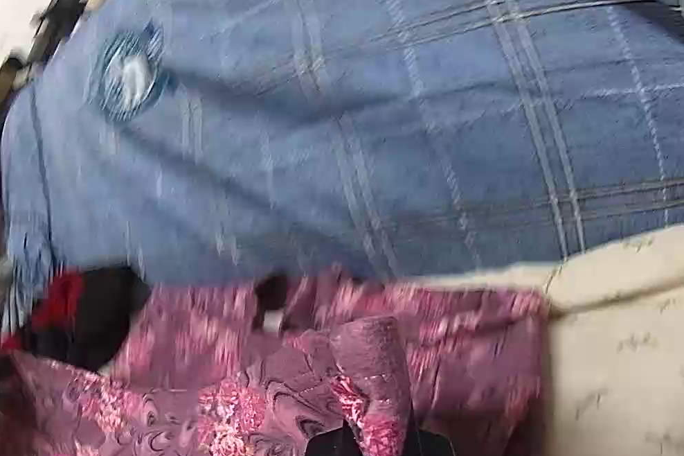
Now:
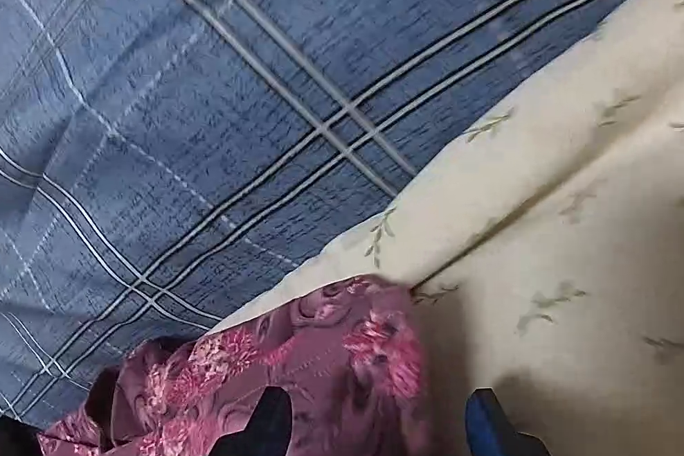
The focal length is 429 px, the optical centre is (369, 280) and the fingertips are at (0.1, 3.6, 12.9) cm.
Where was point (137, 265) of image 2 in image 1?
[378, 217]
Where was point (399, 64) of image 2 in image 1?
[609, 186]
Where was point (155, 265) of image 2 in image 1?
[393, 223]
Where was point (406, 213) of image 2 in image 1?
[571, 271]
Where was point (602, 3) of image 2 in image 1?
out of view
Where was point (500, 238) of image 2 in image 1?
[620, 305]
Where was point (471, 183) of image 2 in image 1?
[614, 270]
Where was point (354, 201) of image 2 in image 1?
[543, 249]
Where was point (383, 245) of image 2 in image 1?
[552, 284]
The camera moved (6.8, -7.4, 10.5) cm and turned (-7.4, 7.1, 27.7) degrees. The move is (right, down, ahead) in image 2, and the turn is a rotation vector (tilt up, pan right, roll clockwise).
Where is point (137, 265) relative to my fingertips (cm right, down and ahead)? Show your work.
In image 1: (378, 217)
Lens distortion: too large to triangulate
Depth by eye: about 22.9 cm
Right of the camera: about -13.9 cm
Down from the camera: about -0.9 cm
Offset = (right, down, depth) - fingertips = (-13.9, -0.9, 22.9) - (0.1, 3.6, 12.9) = (-14.0, -4.5, 10.0) cm
Would closing now pinch that exact spot? no
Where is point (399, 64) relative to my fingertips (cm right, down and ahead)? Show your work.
In image 1: (609, 186)
Lens distortion: too large to triangulate
Depth by eye: about 16.4 cm
Right of the camera: about 1.2 cm
Down from the camera: about -9.1 cm
Offset = (right, down, depth) - fingertips = (1.2, -9.1, 16.4) - (0.1, 3.6, 12.9) = (1.1, -12.7, 3.5) cm
Would closing now pinch that exact spot? no
